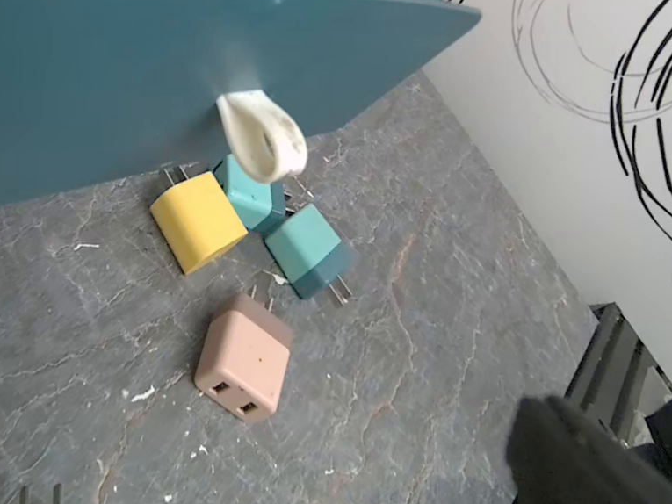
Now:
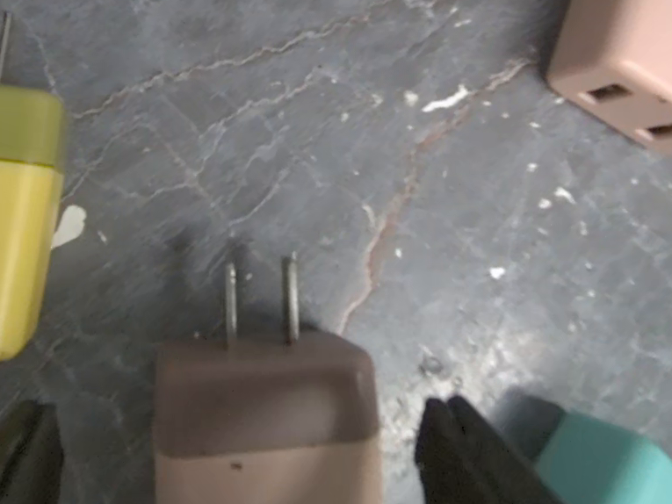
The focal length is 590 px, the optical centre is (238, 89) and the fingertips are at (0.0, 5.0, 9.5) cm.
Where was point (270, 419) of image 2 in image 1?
out of view
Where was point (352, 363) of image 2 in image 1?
out of view
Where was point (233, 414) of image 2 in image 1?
out of view
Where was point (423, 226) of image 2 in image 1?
[129, 471]
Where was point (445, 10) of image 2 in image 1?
[144, 343]
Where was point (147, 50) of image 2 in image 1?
out of view
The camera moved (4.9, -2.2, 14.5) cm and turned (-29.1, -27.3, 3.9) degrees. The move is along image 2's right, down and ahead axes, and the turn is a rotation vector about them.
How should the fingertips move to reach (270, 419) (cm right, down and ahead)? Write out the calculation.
In image 1: out of view, so can't triangulate
Depth by eye ≈ 10.7 cm
Right of the camera ≈ 0.6 cm
Down from the camera ≈ 5.6 cm
Offset = (right, down, depth) − fingertips = (0.6, 5.6, 10.7) − (0.0, 5.0, 9.5) = (0.6, 0.6, 1.2) cm
If I closed now, would that point be between the fingertips? maybe
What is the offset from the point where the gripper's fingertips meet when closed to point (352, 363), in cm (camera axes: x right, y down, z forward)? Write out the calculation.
In image 1: out of view, so can't triangulate
Depth by eye ≈ 11.2 cm
Right of the camera ≈ 2.2 cm
Down from the camera ≈ 4.9 cm
Offset = (right, down, depth) − fingertips = (2.2, 4.9, 11.2) − (0.0, 5.0, 9.5) = (2.2, -0.1, 1.7) cm
If I closed now, would that point be between the fingertips? no
